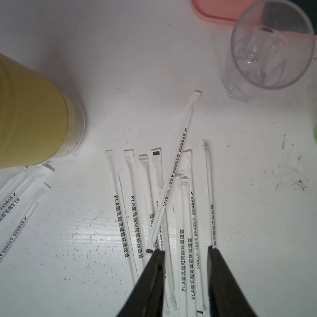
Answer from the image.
**In image terms, is the pale yellow cylindrical plastic cup at (1, 104) left of the end effector? Format: JSON**
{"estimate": true}

**How much farther forward along the gripper's pointing direction is the pale yellow cylindrical plastic cup at (1, 104) than the fingertips in centimeters? Format: JSON**
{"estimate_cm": 7.6}

**in gripper-cam coordinates, is the pale yellow cylindrical plastic cup at (1, 104) an up move or a down move? Format: JSON**
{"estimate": "up"}

